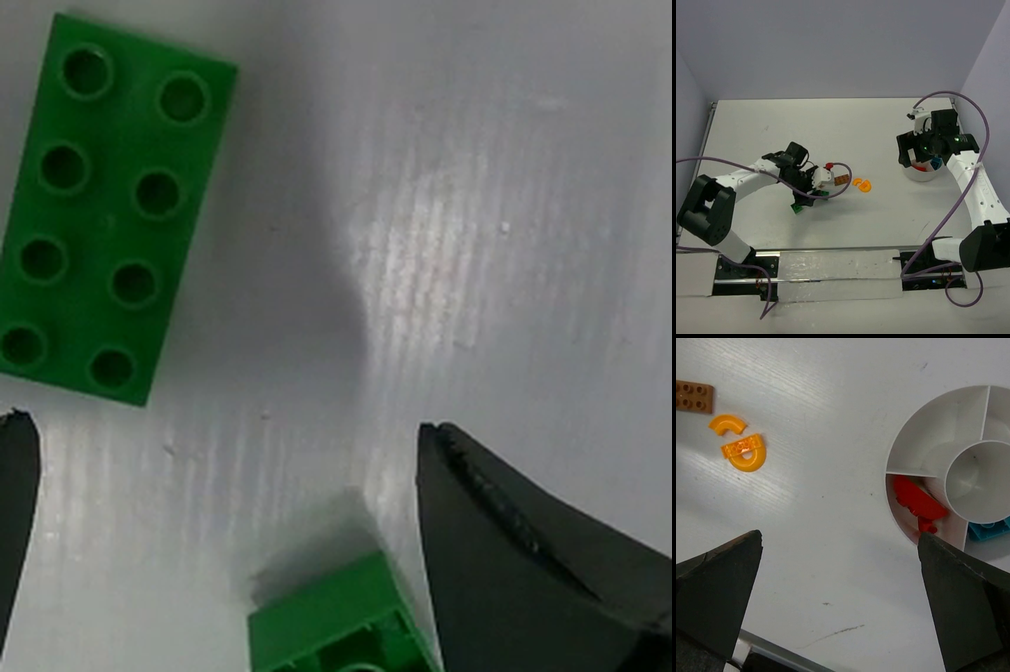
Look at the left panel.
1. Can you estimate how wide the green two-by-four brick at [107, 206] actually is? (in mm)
32 mm
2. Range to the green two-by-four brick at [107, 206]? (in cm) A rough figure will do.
16 cm
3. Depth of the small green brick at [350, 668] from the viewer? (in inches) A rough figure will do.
7 in
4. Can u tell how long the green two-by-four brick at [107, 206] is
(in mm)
63 mm
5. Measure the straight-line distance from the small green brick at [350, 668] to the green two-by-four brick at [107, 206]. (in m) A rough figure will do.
0.10 m
